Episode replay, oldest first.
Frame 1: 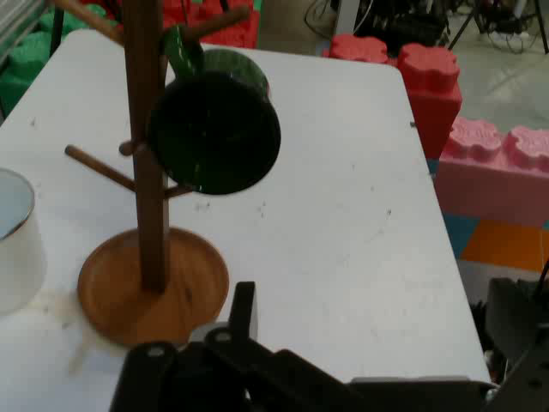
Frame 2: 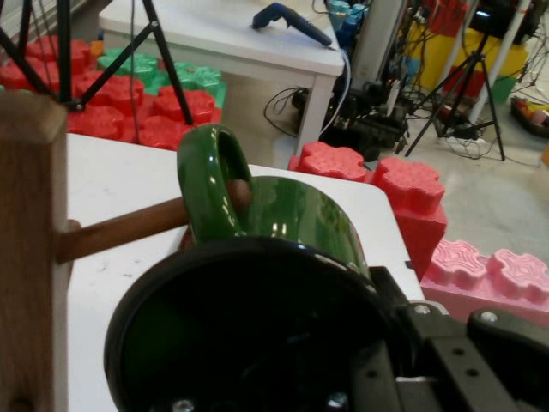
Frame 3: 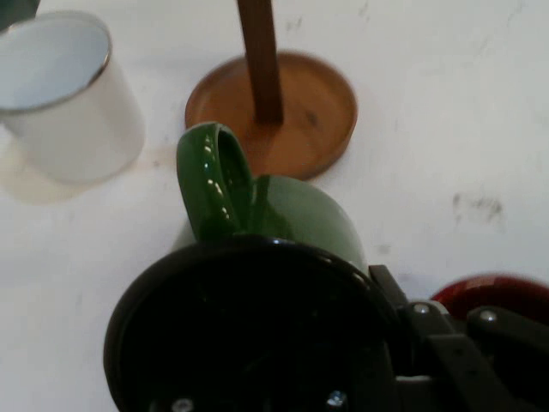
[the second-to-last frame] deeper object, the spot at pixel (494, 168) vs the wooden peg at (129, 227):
The spot at pixel (494, 168)
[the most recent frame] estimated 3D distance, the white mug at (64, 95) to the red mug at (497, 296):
29.4 cm
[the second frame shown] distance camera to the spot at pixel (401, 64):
223.2 cm
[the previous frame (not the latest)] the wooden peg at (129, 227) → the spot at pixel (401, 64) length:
223.5 cm
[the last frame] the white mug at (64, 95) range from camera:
35.4 cm
